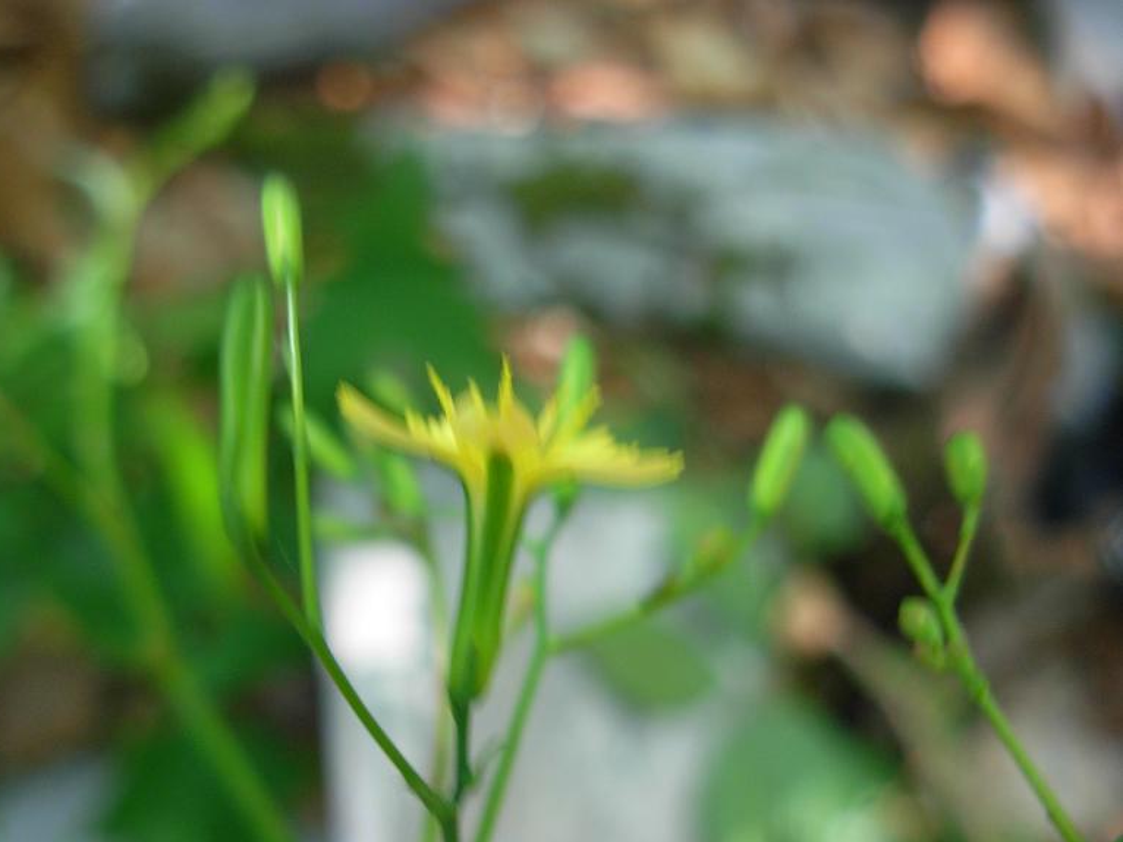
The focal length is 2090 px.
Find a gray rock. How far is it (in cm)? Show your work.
Location: (719, 235)
Endpoints: (380, 143), (961, 275)
Span in the image = sqrt((961 - 380)^2 + (275 - 143)^2) = 596 px
Physical span: about 10.1 cm
Distance from the camera = focal length * physical span / span in the image = 2090 * 10.1 / 596 = 35.4 cm
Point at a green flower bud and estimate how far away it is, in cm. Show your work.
Location: (245, 408)
Endpoints: (242, 537), (248, 276)
Span in the image = sqrt((248 - 242)^2 + (537 - 276)^2) = 261 px
Physical span: about 1.2 cm
Distance from the camera = focal length * physical span / span in the image = 2090 * 1.2 / 261 = 9.6 cm
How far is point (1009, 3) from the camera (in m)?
0.447
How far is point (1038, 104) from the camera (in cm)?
42.6
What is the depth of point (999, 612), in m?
0.290
